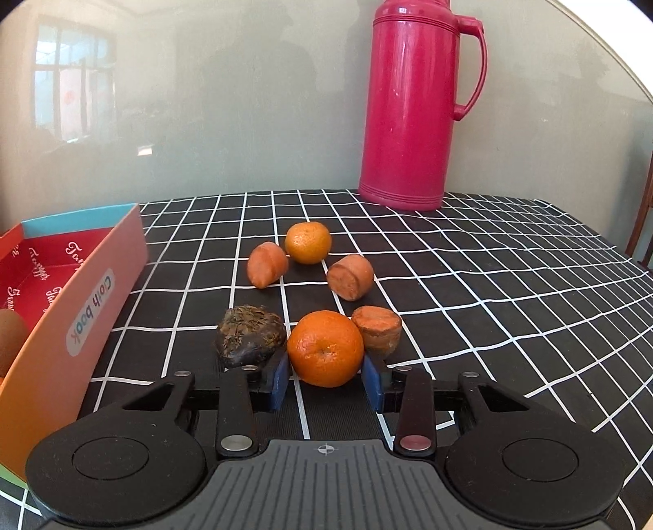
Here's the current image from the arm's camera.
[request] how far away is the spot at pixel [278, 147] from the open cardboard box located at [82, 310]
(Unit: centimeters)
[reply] Around 39.4 cm
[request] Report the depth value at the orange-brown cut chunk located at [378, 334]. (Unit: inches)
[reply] Around 6.4 in
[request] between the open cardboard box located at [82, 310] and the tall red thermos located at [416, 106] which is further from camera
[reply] The tall red thermos
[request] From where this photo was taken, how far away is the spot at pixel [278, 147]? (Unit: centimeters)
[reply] Around 44.9 cm
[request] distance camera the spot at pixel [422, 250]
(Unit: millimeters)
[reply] Around 306 mm
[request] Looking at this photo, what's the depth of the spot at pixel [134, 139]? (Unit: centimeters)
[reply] Around 38.3 cm
